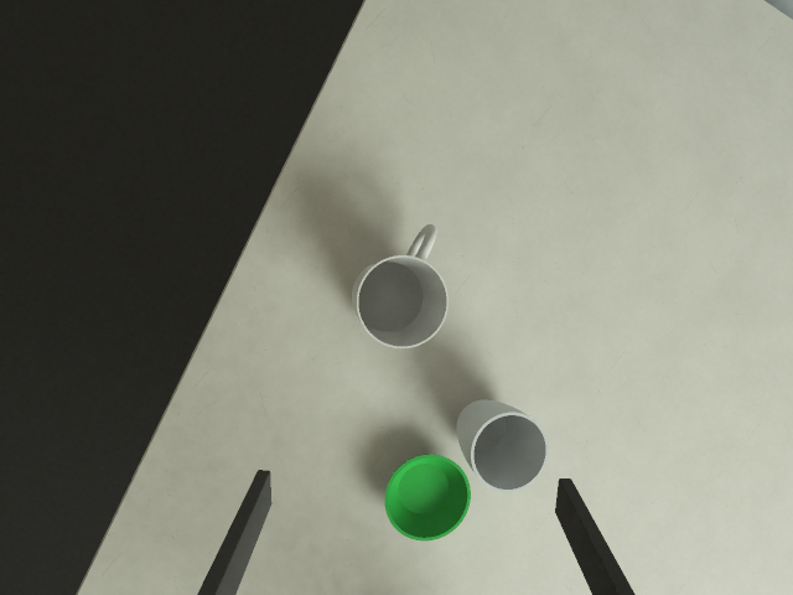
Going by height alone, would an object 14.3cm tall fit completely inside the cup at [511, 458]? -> Nope
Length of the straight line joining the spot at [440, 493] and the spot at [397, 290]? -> 21.9cm
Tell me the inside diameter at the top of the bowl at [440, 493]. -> 8.2cm
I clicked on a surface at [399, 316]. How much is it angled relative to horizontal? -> 0 deg
